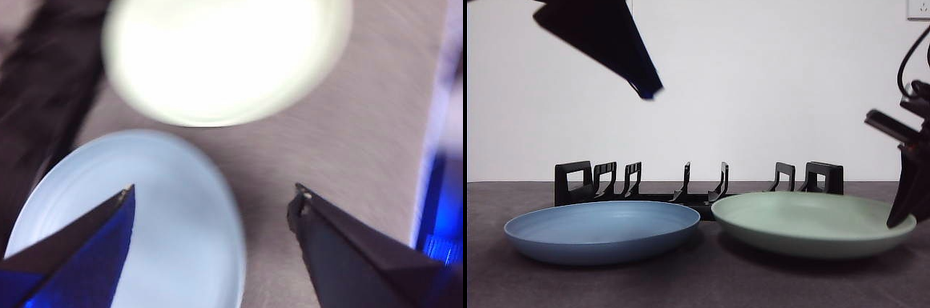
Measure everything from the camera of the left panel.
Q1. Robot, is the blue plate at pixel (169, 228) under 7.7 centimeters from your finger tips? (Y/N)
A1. N

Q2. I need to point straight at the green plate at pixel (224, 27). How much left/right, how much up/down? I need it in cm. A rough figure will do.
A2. right by 1, then up by 4

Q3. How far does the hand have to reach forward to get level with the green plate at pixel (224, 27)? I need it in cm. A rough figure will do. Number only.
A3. 23

